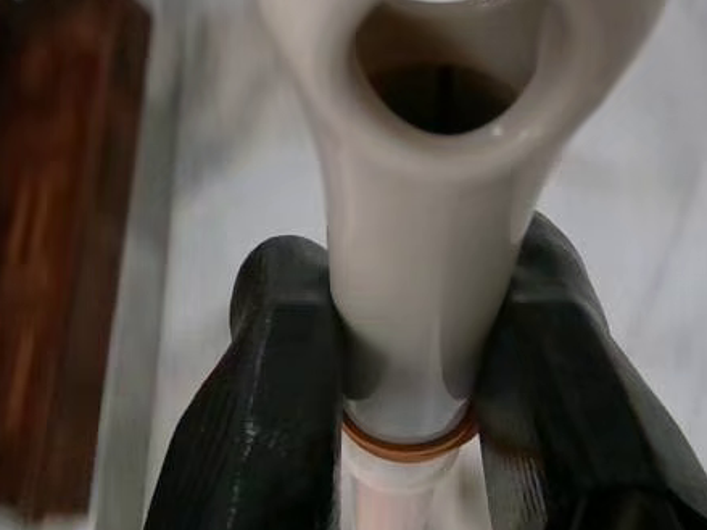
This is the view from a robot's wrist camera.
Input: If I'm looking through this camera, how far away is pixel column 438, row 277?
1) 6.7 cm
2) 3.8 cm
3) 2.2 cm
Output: 1
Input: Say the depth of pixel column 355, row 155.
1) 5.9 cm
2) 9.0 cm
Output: 1
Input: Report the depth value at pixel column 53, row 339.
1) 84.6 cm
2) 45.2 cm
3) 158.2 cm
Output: 1
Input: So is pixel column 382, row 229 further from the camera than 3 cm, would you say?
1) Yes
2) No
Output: 1
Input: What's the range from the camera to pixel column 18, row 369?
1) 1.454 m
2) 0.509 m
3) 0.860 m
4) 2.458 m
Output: 3
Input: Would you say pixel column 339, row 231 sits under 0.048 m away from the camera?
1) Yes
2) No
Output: 2
